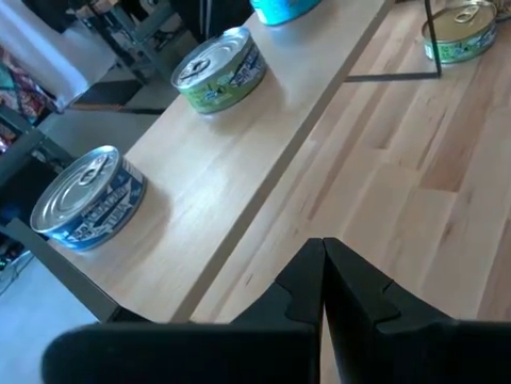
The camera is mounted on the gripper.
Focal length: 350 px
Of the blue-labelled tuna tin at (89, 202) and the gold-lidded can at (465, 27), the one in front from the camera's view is the blue-labelled tuna tin.
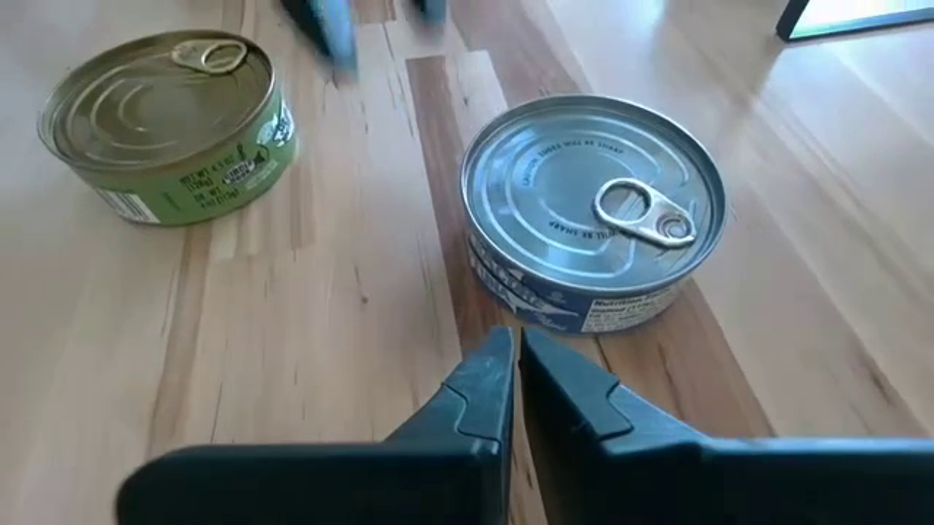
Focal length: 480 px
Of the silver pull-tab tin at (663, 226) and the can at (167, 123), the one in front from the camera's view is the silver pull-tab tin.
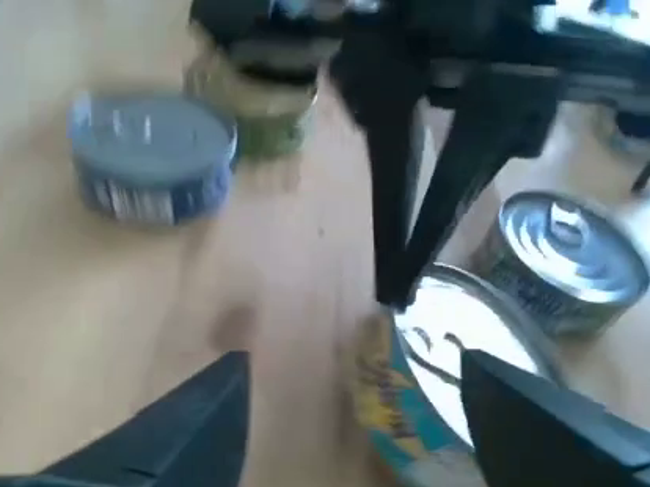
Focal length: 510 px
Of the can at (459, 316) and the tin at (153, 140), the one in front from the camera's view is the can.
